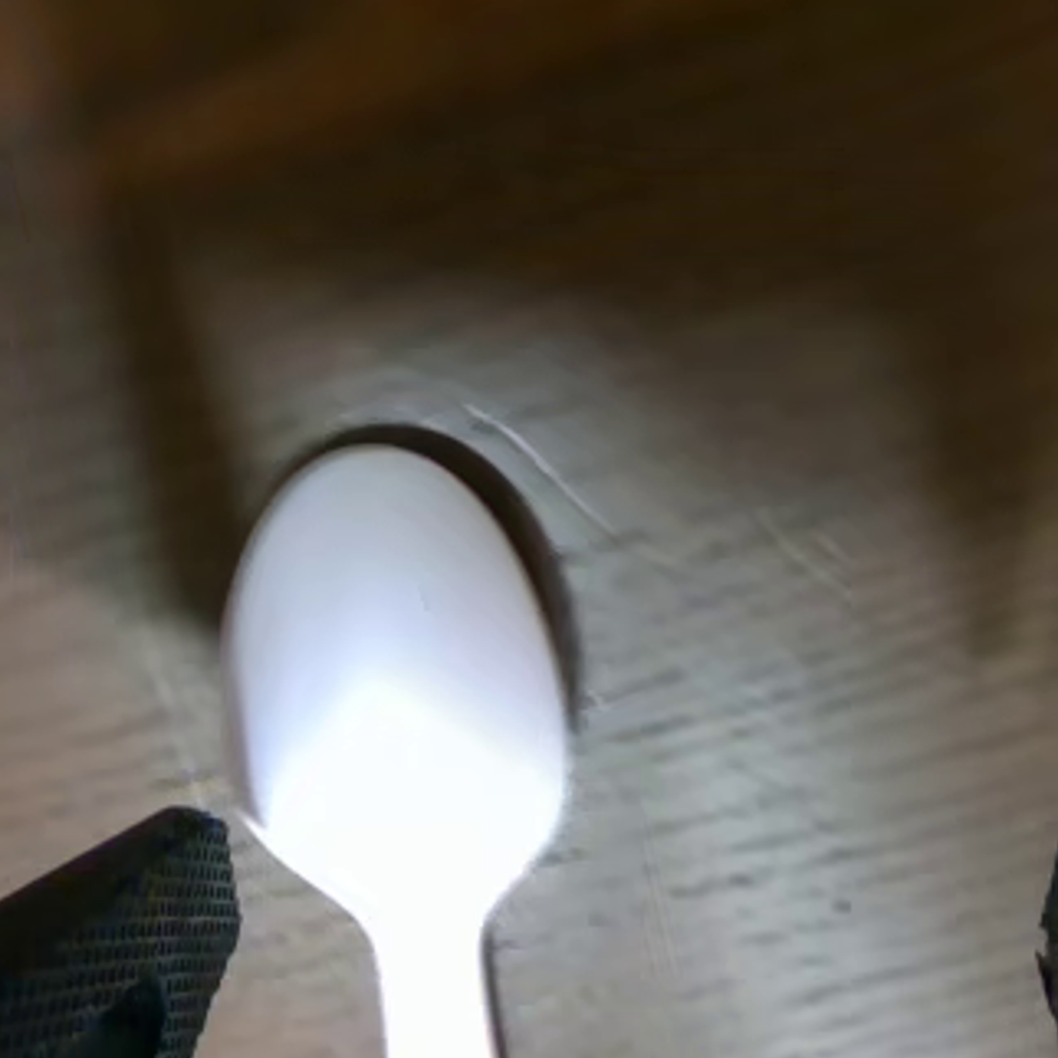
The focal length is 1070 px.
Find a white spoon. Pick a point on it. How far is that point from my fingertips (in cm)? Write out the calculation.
Where the fingertips would meet: at (628, 906), depth: about 9.5 cm
White spoon: at (389, 645), depth: about 9.7 cm
Forward = object depth - fingertip depth = 9.7 - 9.5 = 0.2 cm
Right of the fingertips: about -2.2 cm
Down from the fingertips: about -2.3 cm
Straight-line distance = sqrt(forward^2 + right^2 + down^2) = sqrt(0.2^2 + (-2.2)^2 + (-2.3)^2) = 3.2 cm
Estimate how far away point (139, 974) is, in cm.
8.0
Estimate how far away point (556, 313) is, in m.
0.093
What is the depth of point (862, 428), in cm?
9.9
